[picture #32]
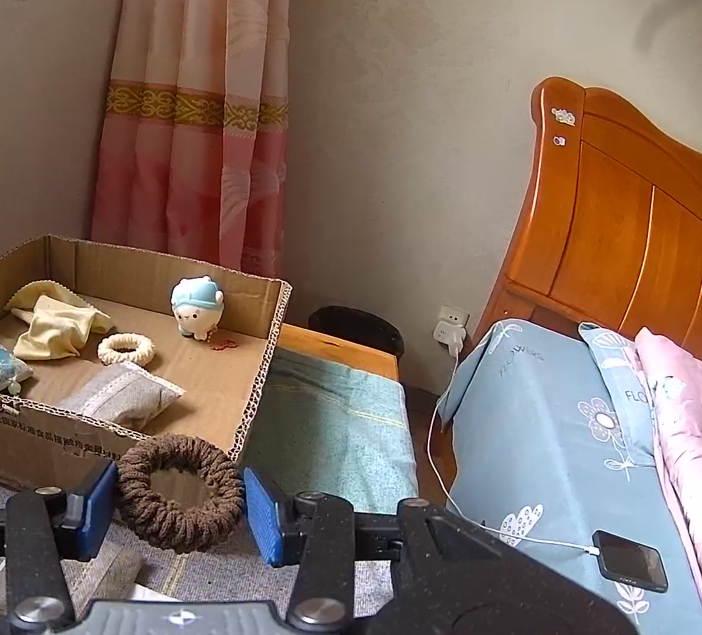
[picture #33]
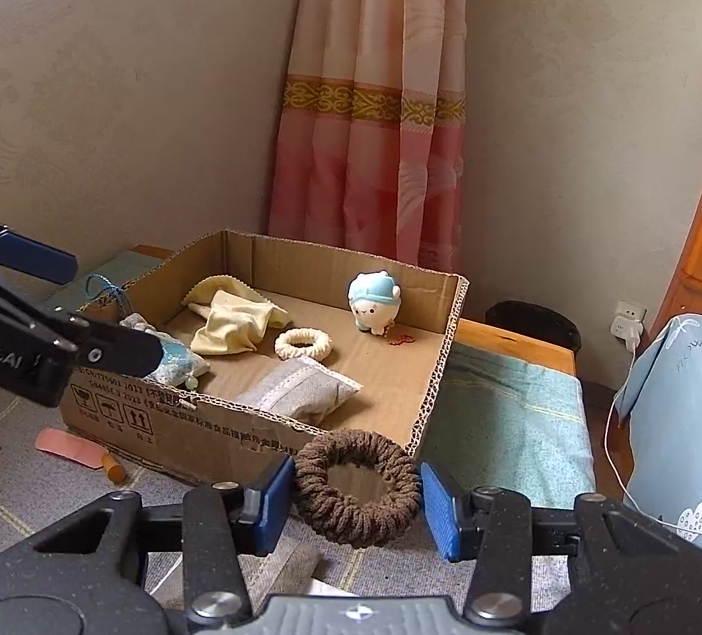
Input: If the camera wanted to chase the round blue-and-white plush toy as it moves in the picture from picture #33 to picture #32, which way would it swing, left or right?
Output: left
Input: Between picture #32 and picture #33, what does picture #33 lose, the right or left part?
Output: right
